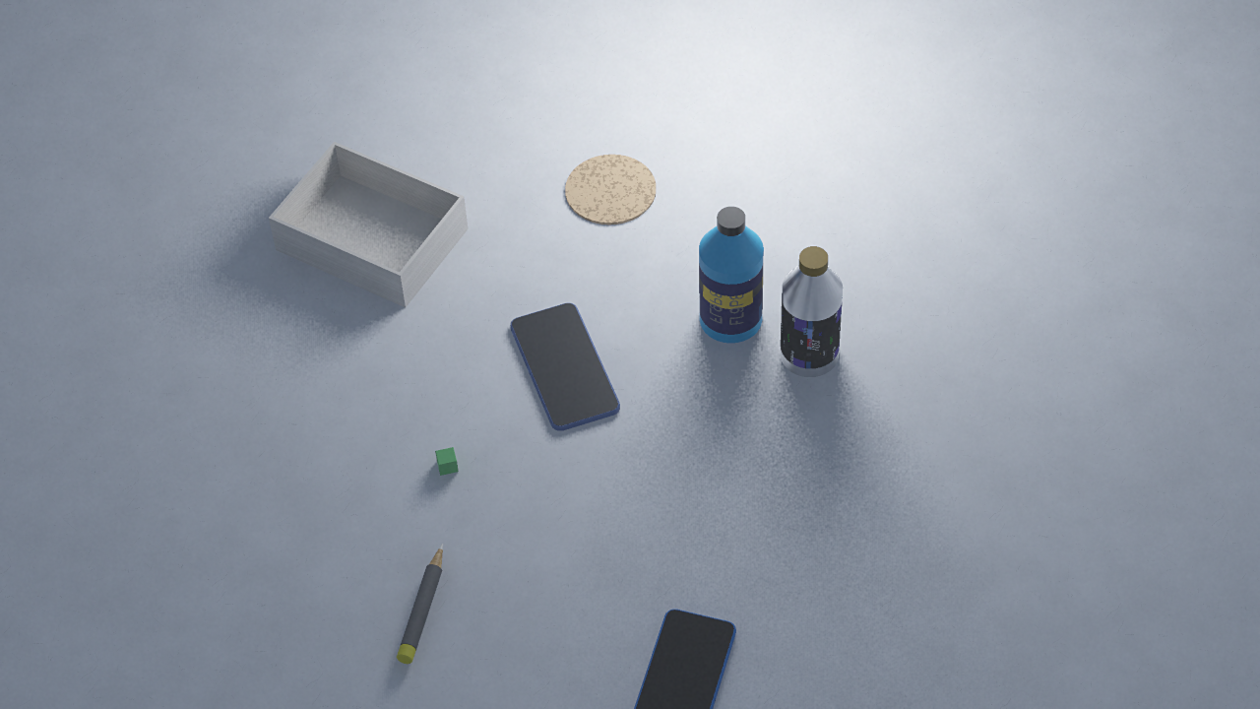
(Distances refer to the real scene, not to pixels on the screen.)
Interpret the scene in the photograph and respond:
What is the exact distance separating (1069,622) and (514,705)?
55.3 cm

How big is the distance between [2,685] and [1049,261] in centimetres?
119.7

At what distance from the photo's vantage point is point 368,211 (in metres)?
2.782

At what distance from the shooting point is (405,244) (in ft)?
9.024

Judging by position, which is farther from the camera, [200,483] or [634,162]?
[634,162]

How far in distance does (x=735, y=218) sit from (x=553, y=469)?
0.322 m

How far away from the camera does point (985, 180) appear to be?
2787mm

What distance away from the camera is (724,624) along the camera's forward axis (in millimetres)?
2430

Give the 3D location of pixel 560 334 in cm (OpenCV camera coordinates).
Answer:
(-7.5, -2.2, 265.9)

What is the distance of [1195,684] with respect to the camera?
93.81 inches

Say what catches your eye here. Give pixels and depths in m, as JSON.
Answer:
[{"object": "phone", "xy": [564, 366], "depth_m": 2.632}]

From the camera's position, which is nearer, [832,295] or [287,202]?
[832,295]

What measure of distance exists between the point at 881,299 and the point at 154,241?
2.679ft

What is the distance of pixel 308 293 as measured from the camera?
106.89 inches

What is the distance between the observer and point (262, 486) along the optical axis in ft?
8.394

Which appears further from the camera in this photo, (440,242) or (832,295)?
(440,242)

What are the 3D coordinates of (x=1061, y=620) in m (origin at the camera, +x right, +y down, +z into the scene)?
(0.426, 0.263, 2.431)

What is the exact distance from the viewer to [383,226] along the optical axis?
2767mm
